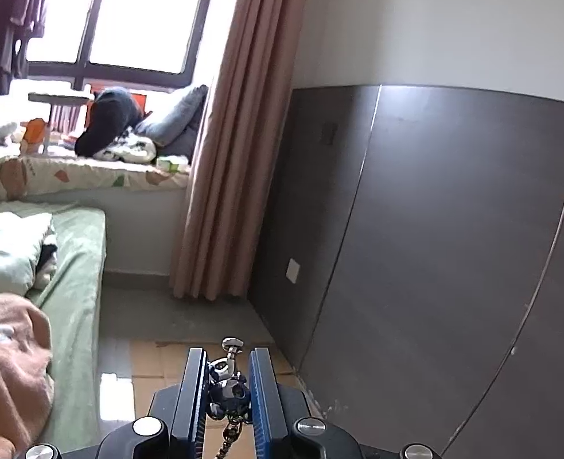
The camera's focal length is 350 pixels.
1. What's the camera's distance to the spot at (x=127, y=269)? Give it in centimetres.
Approx. 171 cm
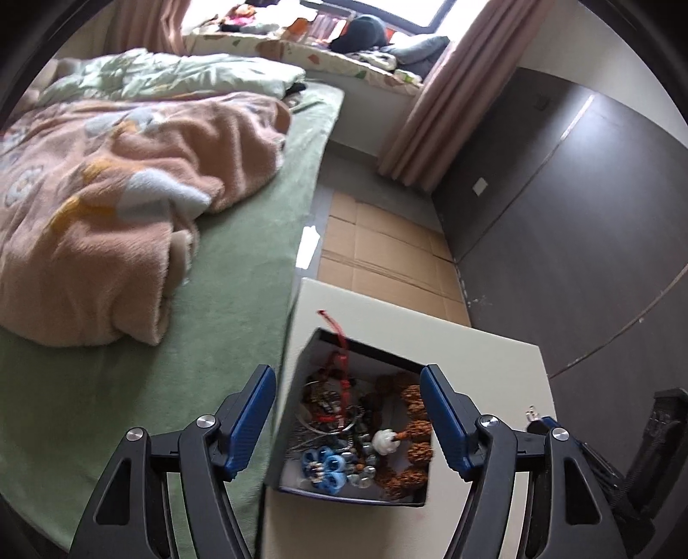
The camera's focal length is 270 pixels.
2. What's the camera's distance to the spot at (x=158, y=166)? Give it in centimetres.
Approx. 20 cm
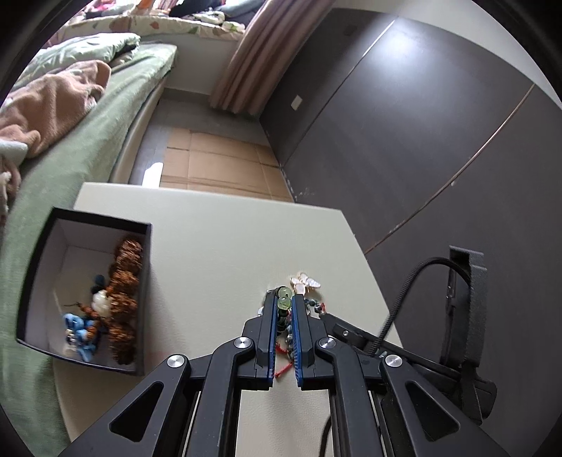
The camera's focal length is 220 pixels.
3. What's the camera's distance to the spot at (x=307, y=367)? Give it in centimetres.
Approx. 7 cm
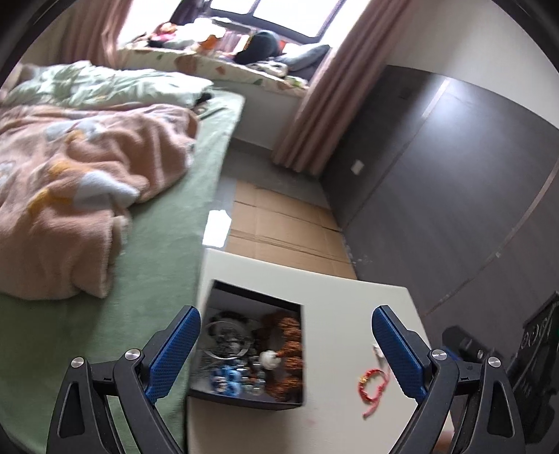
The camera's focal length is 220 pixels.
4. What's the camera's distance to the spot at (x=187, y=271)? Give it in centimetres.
Approx. 27 cm
